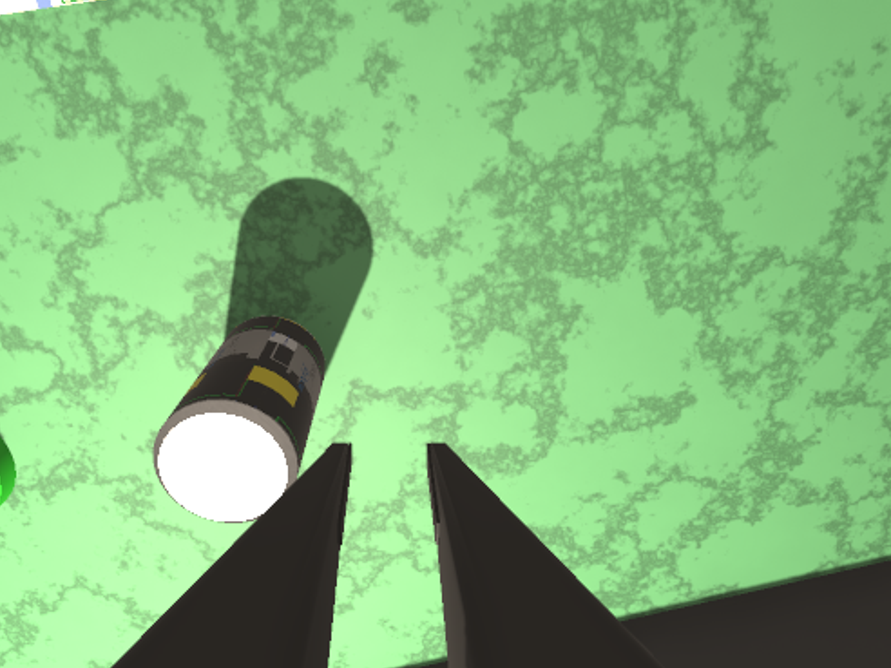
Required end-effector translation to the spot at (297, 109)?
left 4.9 cm; up 8.3 cm; forward 23.7 cm
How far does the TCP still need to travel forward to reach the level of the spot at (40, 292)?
about 24.7 cm
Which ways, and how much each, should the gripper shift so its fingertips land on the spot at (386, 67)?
left 0.1 cm; up 10.3 cm; forward 23.5 cm
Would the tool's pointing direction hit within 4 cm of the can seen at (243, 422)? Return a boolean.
false
